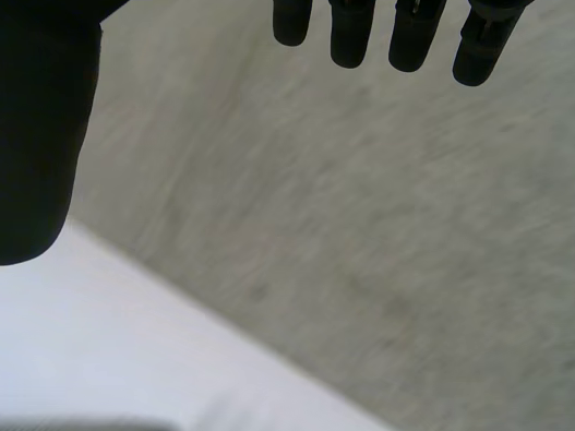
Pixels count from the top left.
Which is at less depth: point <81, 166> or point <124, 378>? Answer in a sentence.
Checking point <81, 166> against point <124, 378>, the one with less depth is point <124, 378>.
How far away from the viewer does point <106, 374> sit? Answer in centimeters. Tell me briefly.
The depth of point <106, 374> is 40.7 centimeters.
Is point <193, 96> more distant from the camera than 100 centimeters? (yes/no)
no
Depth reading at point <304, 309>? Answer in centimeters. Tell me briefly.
The camera sees point <304, 309> at a depth of 64.3 centimeters.
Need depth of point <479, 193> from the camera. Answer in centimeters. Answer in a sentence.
From the viewpoint of this photo, point <479, 193> is 59.0 centimeters away.
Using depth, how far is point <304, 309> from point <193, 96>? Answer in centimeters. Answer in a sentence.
The direct distance between point <304, 309> and point <193, 96> works out to 37.1 centimeters.
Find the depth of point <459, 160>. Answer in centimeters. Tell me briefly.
The camera's distance to point <459, 160> comes out to 59.4 centimeters.
